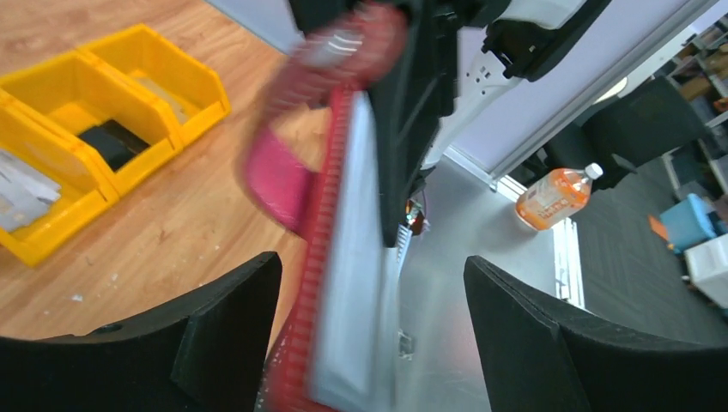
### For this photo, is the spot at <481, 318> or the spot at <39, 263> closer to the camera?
the spot at <481, 318>

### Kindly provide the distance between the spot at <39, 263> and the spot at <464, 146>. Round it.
33 in

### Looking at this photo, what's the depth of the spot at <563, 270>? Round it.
35 in

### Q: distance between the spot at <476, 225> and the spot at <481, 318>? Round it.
29 in

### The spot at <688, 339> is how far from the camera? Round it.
100 in

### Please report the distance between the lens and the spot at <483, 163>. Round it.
37 in

